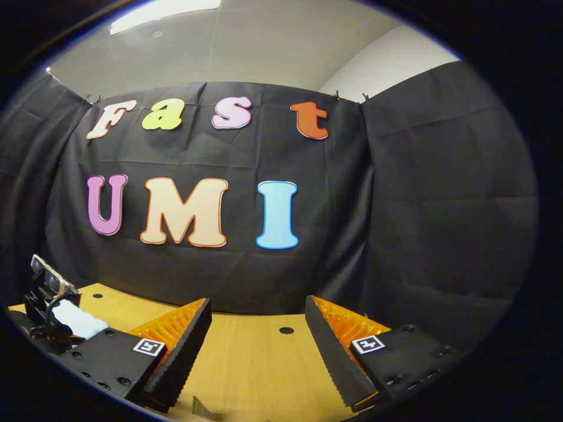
**What's the z-distance of the spot at pixel <209, 270> from the camera, in centimetres? Answer in JSON.**
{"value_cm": 66.3}

**Which of these two is further from the camera: the spot at pixel <109, 237>, the spot at pixel <371, 126>? Answer in JSON.**
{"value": "spot at pixel <371, 126>"}

**Can you tell me which is farther away, the spot at pixel <222, 211> or the spot at pixel <297, 75>? Answer in JSON.**
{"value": "spot at pixel <297, 75>"}

**Give me the depth of the spot at pixel <134, 248>. Use centimetres. Answer in JSON.**
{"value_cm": 59.0}

**camera to the spot at pixel <278, 274> distance pls
Use centimetres. Answer in JSON.**
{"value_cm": 72.5}

